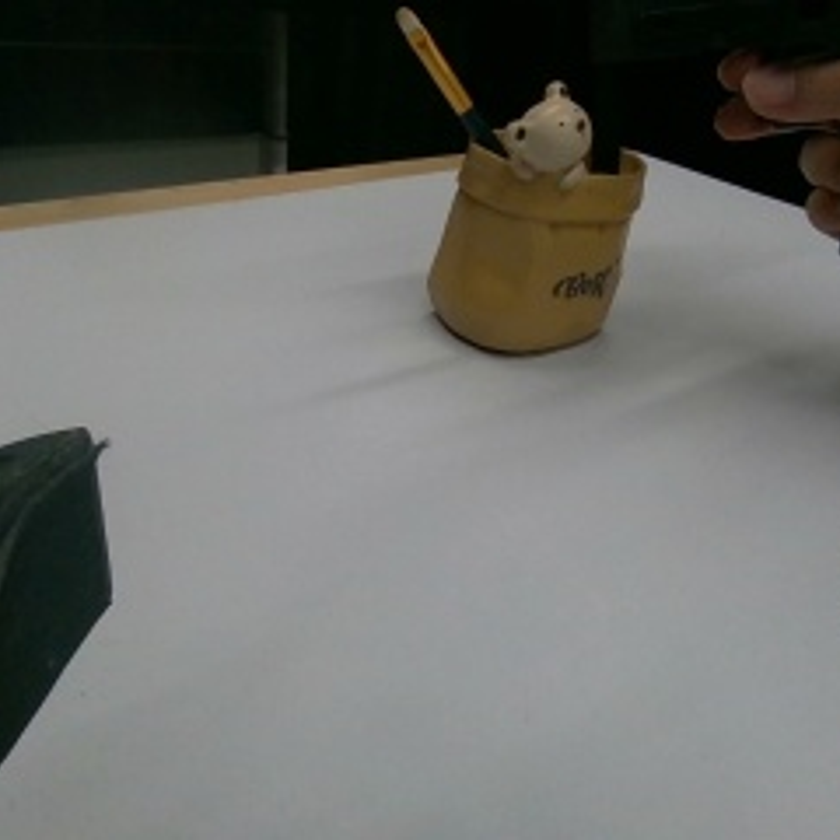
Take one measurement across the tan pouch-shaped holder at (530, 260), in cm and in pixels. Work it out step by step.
Actual size ~ 7.1 cm
Opposite edges: (506, 350), (551, 177)
Apparent size = sqrt((551 - 506)**2 + (350 - 177)**2) = 179 px
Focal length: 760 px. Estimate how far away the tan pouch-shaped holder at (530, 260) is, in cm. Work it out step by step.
Distance from the camera = focal length * actual size / apparent size = 760 * 7.1 / 179 = 30.1 cm
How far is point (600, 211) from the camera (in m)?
0.30
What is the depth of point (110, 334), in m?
0.31
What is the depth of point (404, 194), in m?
0.51
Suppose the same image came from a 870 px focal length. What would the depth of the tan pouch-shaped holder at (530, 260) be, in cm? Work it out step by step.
Distance from the camera = focal length * actual size / apparent size = 870 * 7.1 / 179 = 34.5 cm
